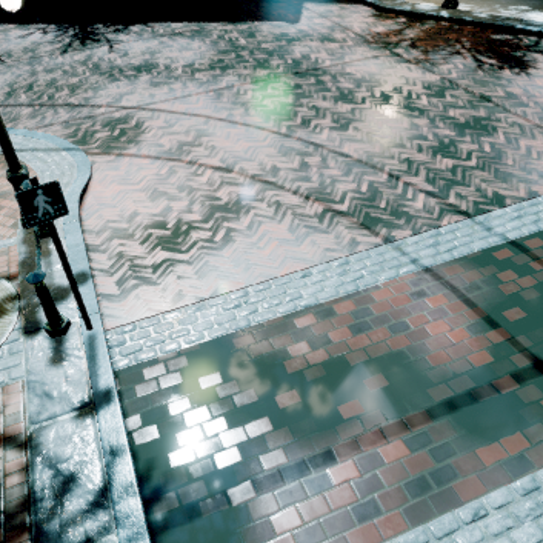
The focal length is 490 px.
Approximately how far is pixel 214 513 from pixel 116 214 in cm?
471

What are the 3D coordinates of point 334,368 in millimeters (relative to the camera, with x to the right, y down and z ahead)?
(654, 1021, 5372)

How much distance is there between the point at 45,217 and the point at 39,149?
534 centimetres

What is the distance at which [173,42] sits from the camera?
1340cm

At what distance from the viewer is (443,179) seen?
26.2ft

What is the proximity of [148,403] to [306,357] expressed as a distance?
5.74ft

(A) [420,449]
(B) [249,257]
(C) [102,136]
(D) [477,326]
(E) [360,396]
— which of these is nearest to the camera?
(A) [420,449]

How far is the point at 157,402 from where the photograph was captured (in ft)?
16.6

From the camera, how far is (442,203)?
7.50 metres

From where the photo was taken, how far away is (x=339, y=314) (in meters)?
5.92

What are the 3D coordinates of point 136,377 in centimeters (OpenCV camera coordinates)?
(-147, 114, 527)

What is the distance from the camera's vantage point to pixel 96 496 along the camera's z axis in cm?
424

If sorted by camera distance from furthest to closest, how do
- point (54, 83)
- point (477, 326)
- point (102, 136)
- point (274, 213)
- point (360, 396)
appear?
point (54, 83) → point (102, 136) → point (274, 213) → point (477, 326) → point (360, 396)

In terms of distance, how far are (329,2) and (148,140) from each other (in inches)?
395

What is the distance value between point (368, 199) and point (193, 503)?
5019mm

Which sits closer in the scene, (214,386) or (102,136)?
(214,386)

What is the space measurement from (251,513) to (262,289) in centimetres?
266

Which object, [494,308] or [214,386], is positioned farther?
[494,308]

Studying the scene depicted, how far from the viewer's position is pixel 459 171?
815cm

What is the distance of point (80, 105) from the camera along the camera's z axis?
10478mm

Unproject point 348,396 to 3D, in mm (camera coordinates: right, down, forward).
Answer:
(761, 1249, 5129)

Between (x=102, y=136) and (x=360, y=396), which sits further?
(x=102, y=136)

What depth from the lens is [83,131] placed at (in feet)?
31.3
